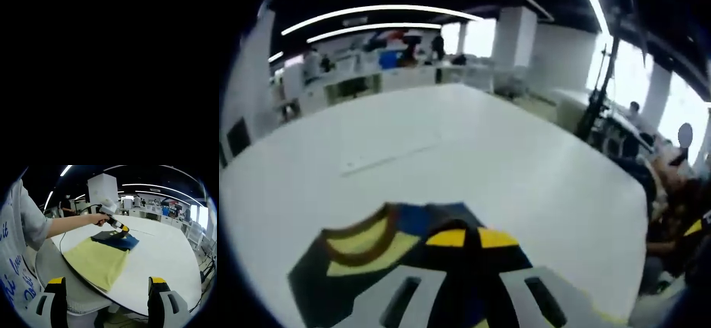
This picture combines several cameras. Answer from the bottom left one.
Which has the larger depth value, the surface at (x=127, y=189) or the flat yellow-and-navy garment at (x=101, y=258)?
(A) the surface at (x=127, y=189) (B) the flat yellow-and-navy garment at (x=101, y=258)
(A) the surface at (x=127, y=189)

Quick sanity check: the surface at (x=94, y=286) more than 40 cm out from the camera?
(A) No (B) Yes
(A) No

Which is farther out, the surface at (x=107, y=297) or the surface at (x=151, y=218)?
(A) the surface at (x=151, y=218) (B) the surface at (x=107, y=297)
(A) the surface at (x=151, y=218)

Guess how far the surface at (x=115, y=289) is from the lens.
(A) 22 cm (B) 10 cm (C) 48 cm (D) 5 cm
(A) 22 cm

Give an estimate of the distance between the surface at (x=127, y=189) and the surface at (x=115, y=215).
(A) 1024 cm (B) 615 cm (C) 370 cm (D) 222 cm
(B) 615 cm

50 cm: is the surface at (x=115, y=215) farther than that from the camera?
(A) Yes (B) No
(A) Yes

